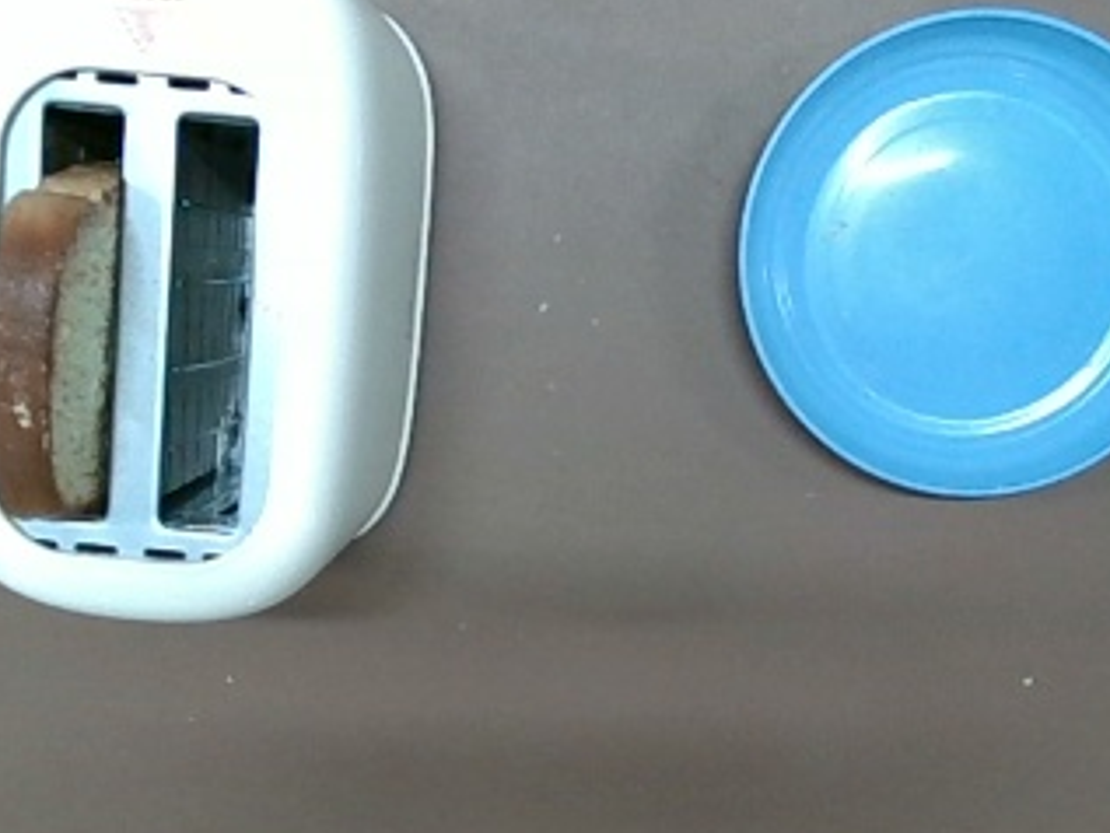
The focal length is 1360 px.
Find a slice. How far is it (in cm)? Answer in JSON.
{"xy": [57, 267], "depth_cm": 37.6}
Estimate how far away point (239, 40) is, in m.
0.403
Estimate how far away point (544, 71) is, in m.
0.565
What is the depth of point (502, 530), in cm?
58.9
